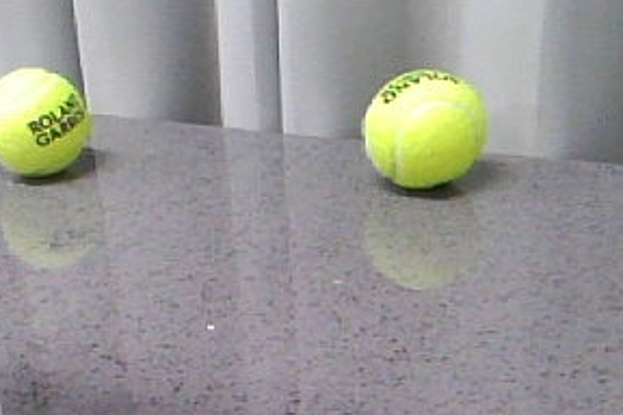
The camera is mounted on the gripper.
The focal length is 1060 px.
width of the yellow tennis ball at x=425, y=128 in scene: 68 millimetres
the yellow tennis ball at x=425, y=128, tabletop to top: 61 millimetres
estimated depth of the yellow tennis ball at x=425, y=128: 584 millimetres
